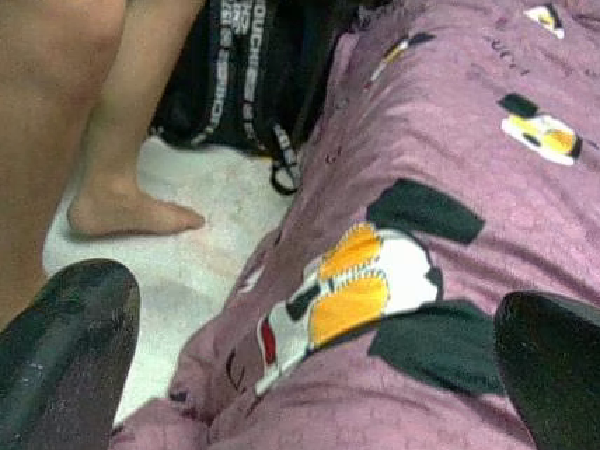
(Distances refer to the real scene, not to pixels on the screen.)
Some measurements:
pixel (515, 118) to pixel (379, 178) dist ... 263 millimetres
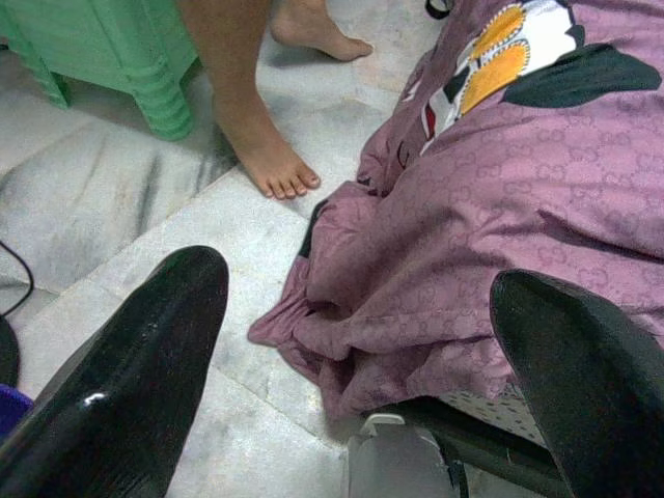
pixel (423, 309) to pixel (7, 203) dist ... 843 millimetres
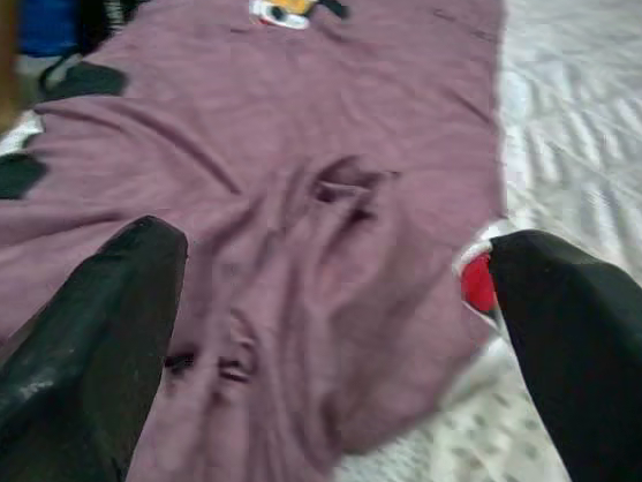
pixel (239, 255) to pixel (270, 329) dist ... 61 millimetres
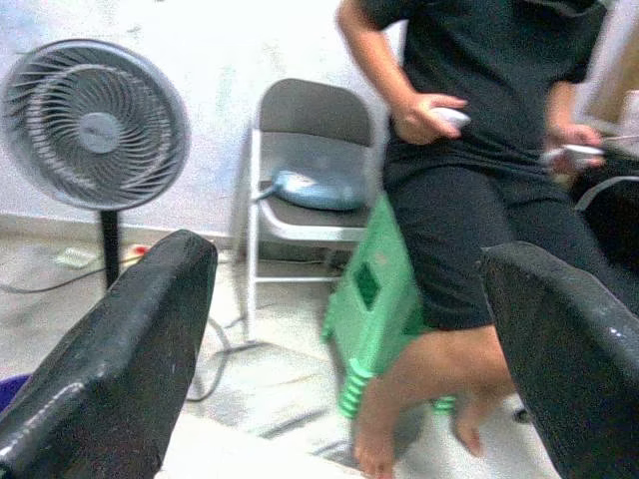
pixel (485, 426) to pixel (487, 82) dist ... 917 millimetres
